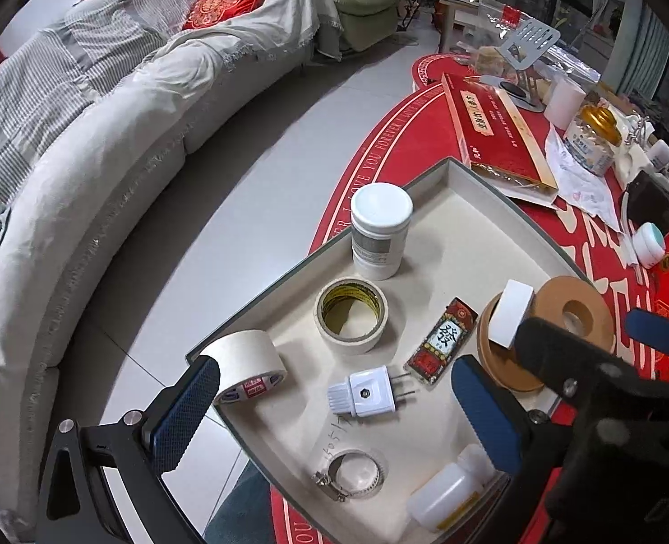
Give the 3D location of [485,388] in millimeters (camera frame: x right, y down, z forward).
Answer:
(51, 39, 77)

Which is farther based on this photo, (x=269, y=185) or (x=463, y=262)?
(x=269, y=185)

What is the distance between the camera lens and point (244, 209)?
805 mm

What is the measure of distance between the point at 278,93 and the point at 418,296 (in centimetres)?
132.2

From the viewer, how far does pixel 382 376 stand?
0.532 ft

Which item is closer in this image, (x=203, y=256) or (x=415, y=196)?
(x=415, y=196)

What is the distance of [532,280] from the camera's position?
208mm

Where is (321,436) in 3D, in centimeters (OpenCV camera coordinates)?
(-0.9, 11.0, 16.3)

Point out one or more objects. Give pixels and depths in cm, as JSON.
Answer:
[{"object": "masking tape roll", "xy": [247, 363], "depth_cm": 14.1}, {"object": "shallow cream tray", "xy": [462, 245], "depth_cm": 22.6}, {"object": "hose clamp", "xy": [351, 473], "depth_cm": 15.0}, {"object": "yellow-cored tape roll", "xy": [351, 316], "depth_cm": 20.1}, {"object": "white plug", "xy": [368, 392], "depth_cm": 16.1}, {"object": "small white bottle", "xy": [445, 496], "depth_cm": 11.3}]

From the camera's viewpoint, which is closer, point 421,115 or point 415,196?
point 415,196

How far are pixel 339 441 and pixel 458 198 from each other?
240 millimetres

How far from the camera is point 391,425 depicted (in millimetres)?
164

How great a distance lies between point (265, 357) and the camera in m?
0.150

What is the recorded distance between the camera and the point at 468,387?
0.292 ft

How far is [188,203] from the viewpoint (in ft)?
2.704

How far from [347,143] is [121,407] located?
114.0 cm

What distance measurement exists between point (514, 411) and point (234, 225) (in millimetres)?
816

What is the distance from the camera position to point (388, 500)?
139mm
